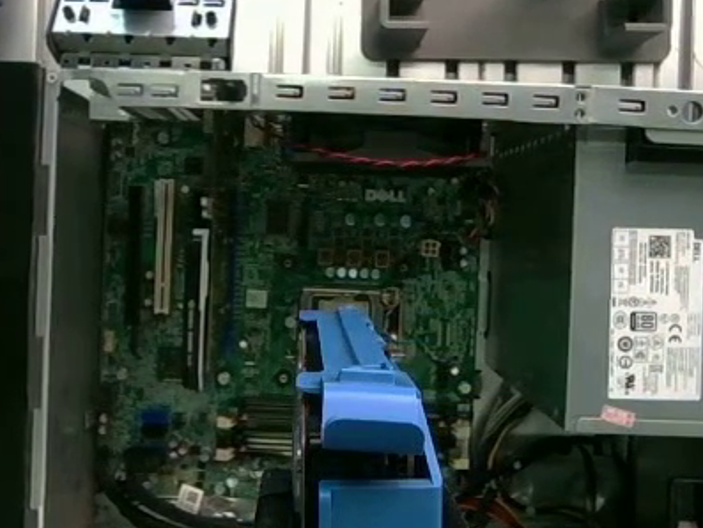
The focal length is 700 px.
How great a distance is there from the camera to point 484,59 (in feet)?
1.52

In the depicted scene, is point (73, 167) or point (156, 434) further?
point (156, 434)

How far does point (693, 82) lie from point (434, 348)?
0.25 metres

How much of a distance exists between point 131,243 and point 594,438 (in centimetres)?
32.9

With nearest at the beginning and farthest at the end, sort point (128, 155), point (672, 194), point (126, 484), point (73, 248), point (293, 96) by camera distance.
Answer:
point (293, 96), point (672, 194), point (73, 248), point (126, 484), point (128, 155)

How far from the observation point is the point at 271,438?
0.45 m

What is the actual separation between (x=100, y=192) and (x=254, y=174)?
9.8 cm

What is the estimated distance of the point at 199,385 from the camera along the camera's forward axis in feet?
1.26

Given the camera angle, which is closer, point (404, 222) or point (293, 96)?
point (293, 96)

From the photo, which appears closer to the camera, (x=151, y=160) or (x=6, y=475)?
(x=6, y=475)

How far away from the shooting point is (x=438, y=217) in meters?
0.46

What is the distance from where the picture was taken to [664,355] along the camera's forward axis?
1.066 ft

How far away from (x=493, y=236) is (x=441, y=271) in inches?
1.65

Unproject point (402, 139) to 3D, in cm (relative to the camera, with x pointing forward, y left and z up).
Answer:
(44.7, -3.2, 8.0)

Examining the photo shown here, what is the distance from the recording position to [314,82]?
11.58 inches

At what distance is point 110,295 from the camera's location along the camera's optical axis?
1.466 feet

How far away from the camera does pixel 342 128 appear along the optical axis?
0.44m

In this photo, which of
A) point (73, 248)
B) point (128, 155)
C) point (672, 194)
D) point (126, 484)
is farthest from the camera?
point (128, 155)

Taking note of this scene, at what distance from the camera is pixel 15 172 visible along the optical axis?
0.949ft

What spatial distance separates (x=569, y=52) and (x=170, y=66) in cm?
27.2

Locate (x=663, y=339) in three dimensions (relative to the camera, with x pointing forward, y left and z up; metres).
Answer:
(0.324, -0.140, -0.033)

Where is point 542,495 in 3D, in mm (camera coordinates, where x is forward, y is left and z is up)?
(476, -125, -152)

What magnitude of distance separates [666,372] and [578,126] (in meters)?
0.12
